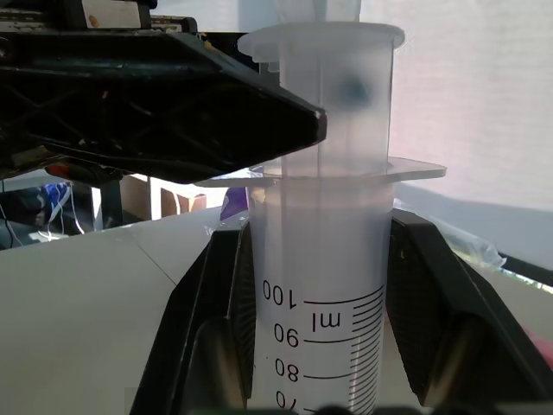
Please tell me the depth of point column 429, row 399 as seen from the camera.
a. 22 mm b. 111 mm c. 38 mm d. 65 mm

d

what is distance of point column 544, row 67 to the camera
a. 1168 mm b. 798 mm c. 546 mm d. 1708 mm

c

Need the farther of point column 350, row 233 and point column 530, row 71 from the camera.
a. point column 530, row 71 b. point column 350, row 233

a

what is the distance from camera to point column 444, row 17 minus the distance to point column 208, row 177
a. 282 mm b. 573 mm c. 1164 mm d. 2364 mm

b

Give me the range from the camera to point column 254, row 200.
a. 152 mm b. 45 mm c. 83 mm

c

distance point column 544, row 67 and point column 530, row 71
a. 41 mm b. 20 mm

b

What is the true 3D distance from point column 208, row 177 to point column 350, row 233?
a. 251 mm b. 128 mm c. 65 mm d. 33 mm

d

